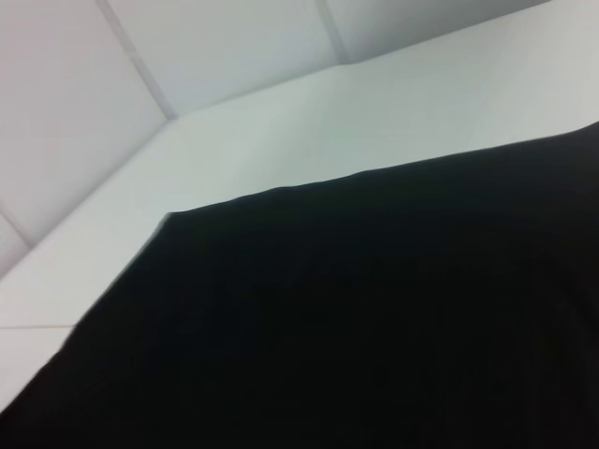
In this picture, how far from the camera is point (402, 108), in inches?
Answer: 27.7 in.
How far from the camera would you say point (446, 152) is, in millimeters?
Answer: 569 mm.
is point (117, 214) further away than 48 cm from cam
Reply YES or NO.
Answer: YES.
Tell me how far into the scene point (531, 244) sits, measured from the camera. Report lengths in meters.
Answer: 0.407 m.
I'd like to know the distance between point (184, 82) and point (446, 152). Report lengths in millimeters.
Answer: 675 mm.
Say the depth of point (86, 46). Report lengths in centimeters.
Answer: 101.2 cm.
